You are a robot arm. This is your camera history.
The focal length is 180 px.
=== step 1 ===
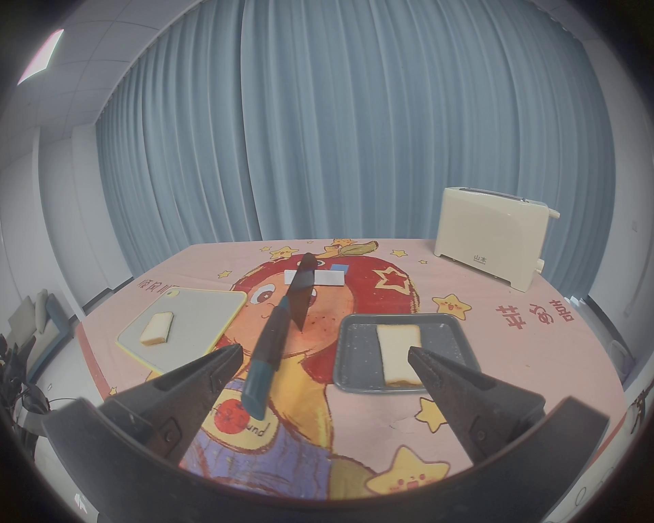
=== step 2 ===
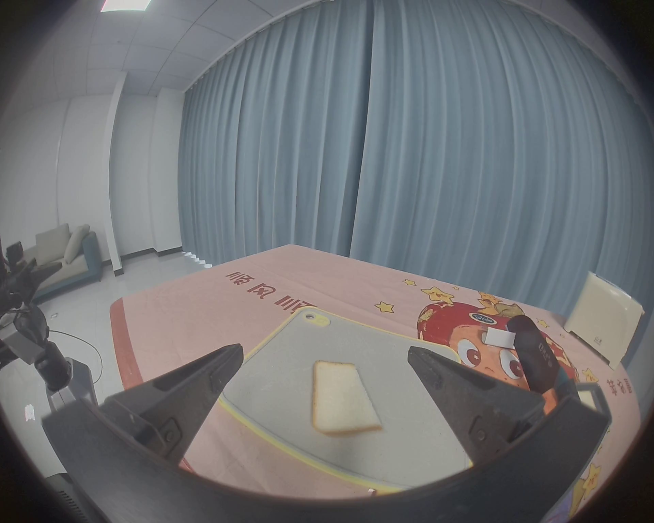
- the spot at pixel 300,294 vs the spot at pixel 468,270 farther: the spot at pixel 468,270
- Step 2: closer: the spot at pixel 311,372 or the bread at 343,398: the bread at 343,398
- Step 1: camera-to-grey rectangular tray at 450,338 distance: 18 cm
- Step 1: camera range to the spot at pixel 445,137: 67 cm
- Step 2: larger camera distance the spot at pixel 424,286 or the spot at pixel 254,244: the spot at pixel 254,244
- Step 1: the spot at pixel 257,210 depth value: 103 cm
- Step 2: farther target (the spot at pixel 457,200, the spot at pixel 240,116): the spot at pixel 240,116
